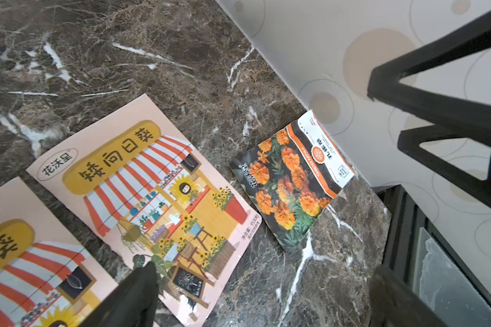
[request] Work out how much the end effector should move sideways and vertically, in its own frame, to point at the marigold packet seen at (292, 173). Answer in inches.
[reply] To center the marigold packet seen at (292, 173) on the tool axis, the gripper moves 1.7in right and 4.1in down.
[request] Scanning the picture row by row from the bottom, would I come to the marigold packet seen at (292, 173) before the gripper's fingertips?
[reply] No.
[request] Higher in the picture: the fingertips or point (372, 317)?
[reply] The fingertips are higher in the picture.
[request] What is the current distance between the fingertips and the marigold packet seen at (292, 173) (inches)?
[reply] Right now, the marigold packet seen at (292, 173) is 9.4in from the gripper tips.
